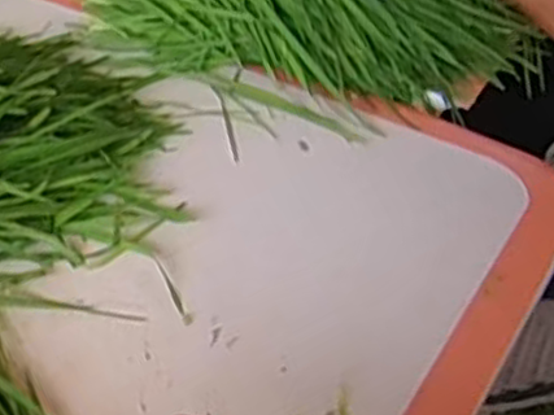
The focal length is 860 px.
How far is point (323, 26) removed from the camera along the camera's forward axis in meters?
0.765

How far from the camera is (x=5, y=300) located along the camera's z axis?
1.871 ft

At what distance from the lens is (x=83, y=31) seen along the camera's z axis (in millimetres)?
816

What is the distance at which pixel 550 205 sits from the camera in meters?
0.668

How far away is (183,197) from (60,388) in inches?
7.39

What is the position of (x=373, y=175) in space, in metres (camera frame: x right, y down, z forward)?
(0.076, -0.025, 0.684)

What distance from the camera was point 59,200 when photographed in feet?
2.060

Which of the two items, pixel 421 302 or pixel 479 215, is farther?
pixel 479 215

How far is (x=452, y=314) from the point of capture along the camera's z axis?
578 millimetres

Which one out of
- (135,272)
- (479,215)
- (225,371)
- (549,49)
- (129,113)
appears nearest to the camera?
(225,371)

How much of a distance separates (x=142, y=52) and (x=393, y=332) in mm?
391

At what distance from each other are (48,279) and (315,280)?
0.606 ft

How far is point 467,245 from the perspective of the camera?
24.72 inches

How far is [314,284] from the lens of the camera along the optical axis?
1.940ft

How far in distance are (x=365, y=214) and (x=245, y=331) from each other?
0.467ft

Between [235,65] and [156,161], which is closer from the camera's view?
[156,161]

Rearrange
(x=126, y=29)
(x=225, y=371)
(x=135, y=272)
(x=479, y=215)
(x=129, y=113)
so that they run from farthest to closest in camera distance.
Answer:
1. (x=126, y=29)
2. (x=129, y=113)
3. (x=479, y=215)
4. (x=135, y=272)
5. (x=225, y=371)

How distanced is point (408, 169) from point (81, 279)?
274 millimetres

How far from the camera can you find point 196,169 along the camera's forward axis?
68.2 centimetres

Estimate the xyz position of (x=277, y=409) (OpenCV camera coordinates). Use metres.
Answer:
(0.000, 0.121, 0.519)

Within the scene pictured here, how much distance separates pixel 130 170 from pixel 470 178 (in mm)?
267

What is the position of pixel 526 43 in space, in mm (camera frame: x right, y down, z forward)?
(250, -166, 873)
